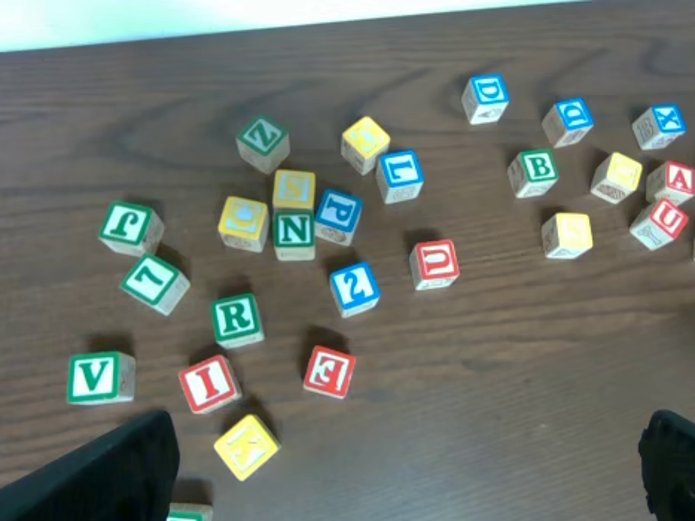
**Question:** Does the width of the yellow block at (247, 445) exceed 1.3 centimetres?
**Answer:** yes

**Question:** For my lab report, what is the width of the red-faced block at (209, 380)? A rough figure will do. Tell me briefly.
**Answer:** Close to 3 centimetres.

**Question:** Estimate the distance that separates the red-faced block at (209, 380) and the yellow block at (247, 445). A rough figure will do. Tell me briefly.
**Answer:** Approximately 5 centimetres.

